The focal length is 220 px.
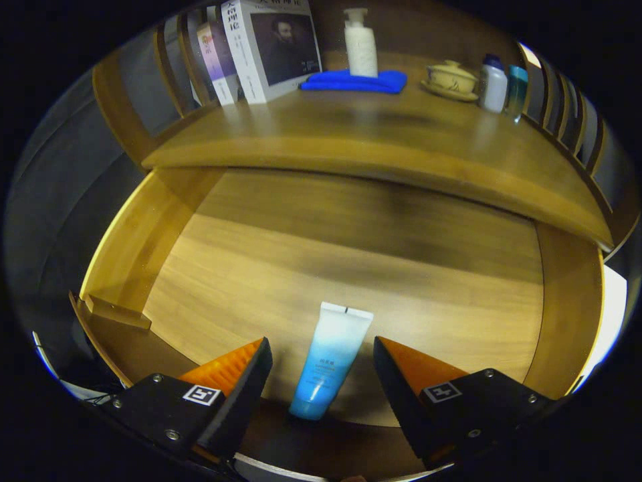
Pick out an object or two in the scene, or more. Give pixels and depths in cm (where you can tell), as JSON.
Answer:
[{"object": "folded blue cloth", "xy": [354, 82]}, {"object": "wooden countertop", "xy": [354, 140], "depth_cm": 14.3}, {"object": "saucer", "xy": [447, 93]}, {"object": "white pump bottle", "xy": [362, 43]}, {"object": "white-to-blue squeeze tube", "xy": [331, 361]}]

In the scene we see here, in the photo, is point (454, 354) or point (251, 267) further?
point (251, 267)

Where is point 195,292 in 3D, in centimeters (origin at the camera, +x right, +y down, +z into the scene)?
(-13.9, 6.4, 20.9)

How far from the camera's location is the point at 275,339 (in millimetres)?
176

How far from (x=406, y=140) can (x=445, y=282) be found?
6.03 inches

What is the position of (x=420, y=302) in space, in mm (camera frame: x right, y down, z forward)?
(93, 65, 182)

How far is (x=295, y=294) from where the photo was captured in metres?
0.199

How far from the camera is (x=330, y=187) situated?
0.272 m

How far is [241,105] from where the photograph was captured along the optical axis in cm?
24.6

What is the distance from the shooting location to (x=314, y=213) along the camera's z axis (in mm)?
251

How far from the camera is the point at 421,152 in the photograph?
5.07 inches

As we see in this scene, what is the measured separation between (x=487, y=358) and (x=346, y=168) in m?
0.234

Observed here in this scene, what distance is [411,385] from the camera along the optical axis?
71 millimetres

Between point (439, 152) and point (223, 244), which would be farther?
point (223, 244)

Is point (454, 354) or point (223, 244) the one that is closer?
point (454, 354)

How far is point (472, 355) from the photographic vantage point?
0.141m

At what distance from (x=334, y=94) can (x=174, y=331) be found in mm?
375

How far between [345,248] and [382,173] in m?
0.111
